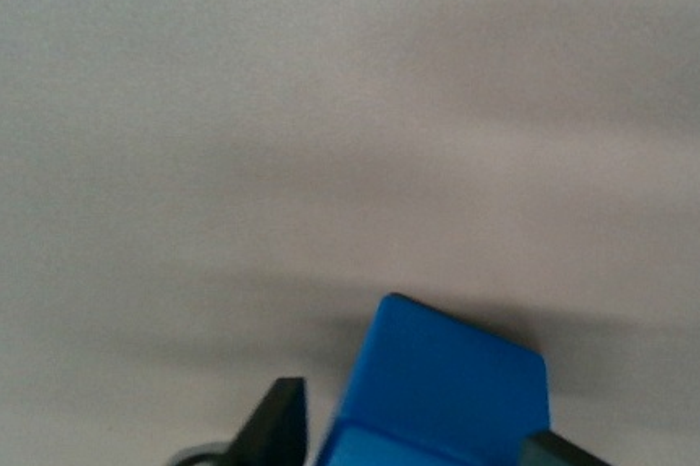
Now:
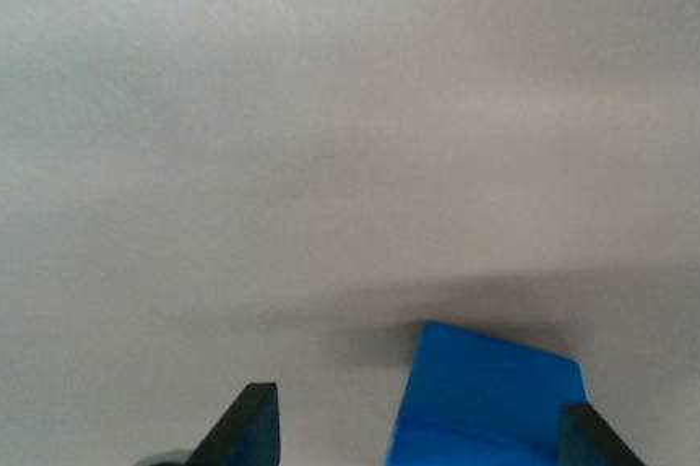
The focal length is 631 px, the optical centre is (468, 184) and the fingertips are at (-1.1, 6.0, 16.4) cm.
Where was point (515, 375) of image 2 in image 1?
[478, 370]
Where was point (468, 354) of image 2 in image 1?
[430, 340]
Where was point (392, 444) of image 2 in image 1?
[327, 443]
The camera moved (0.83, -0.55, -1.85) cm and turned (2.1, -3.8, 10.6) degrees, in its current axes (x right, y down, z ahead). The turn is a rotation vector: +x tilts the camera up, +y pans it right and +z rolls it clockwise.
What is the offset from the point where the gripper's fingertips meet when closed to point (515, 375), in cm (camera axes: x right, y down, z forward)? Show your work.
Same point in image 1: (478, 370)
Lens distortion: small
With the camera's turn undone = (478, 370) rotated by (-2.1, 3.8, -10.6) degrees = (557, 387)
Disparity in x = 557 - 515 = 42 px
Pixels from centre = 557 - 468 = 89 px
Depth = (focal length * move right - pixels from centre * move ahead) / disparity = (631 * 0.83 - 89 * (-1.85)) / 42 = (523.73 - (-164.65)) / 42 = 688.38 / 42 = 16.4 cm
Right of the camera = (x - centre x) * depth / focal length = (515 - 468) * 16.4 / 631 = 1.2 cm
Down from the camera = (y - centre y) * depth / focal length = (375 - 184) * 16.4 / 631 = 5.0 cm
From the fingertips = (right, down, depth) - fingertips = (1.2, 5.0, 16.4) - (-1.1, 6.0, 16.4) = (2.3, -1.0, 0.0) cm
Between the fingers? maybe
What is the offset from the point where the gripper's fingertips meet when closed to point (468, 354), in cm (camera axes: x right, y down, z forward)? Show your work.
Same point in image 1: (430, 340)
Lens distortion: small
With the camera's turn undone = (430, 340) rotated by (-2.1, 3.8, -10.6) degrees = (503, 365)
Disparity in x = 503 - 468 = 35 px
Pixels from centre = 503 - 468 = 35 px
Depth = (focal length * move right - pixels from centre * move ahead) / disparity = (631 * 0.83 - 35 * (-1.85)) / 35 = (523.73 - (-64.75)) / 35 = 588.48 / 35 = 16.8 cm
Right of the camera = (x - centre x) * depth / focal length = (468 - 468) * 16.8 / 631 = 0.0 cm
Down from the camera = (y - centre y) * depth / focal length = (354 - 184) * 16.8 / 631 = 4.5 cm
From the fingertips = (right, down, depth) - fingertips = (0.0, 4.5, 16.8) - (-1.1, 6.0, 16.4) = (1.1, -1.5, 0.4) cm
Between the fingers? maybe
